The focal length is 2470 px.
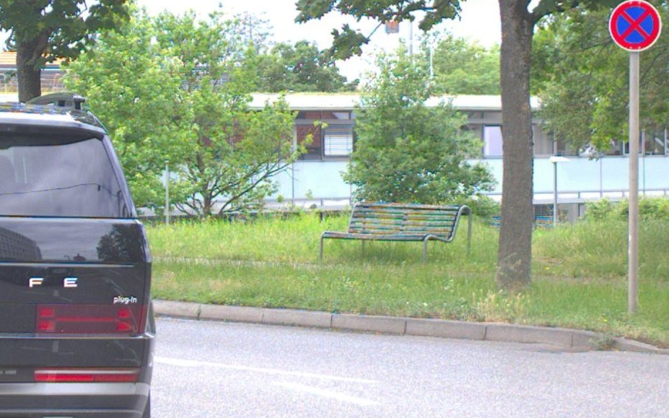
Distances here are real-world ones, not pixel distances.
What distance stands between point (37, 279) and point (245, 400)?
620 centimetres

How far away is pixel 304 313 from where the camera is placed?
2295 centimetres

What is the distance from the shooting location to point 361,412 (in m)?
14.9

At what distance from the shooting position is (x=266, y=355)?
19203 mm

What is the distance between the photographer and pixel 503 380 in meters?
17.2

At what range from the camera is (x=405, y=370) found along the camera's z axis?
706 inches

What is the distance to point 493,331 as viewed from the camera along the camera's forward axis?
20.8 meters

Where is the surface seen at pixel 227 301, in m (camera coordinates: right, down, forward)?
(-1.03, 0.89, 23.98)

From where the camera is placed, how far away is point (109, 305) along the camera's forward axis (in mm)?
9589

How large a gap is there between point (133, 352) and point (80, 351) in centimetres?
21

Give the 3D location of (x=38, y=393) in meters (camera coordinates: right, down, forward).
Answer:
(-1.14, 0.71, 9.49)

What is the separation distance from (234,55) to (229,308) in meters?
51.0

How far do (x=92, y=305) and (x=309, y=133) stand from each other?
65807 mm

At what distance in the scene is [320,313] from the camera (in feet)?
75.0

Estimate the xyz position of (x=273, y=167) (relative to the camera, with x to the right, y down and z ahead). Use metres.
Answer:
(-1.86, -1.25, 74.66)

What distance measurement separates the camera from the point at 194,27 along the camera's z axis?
73851 mm

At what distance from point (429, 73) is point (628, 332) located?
5277cm
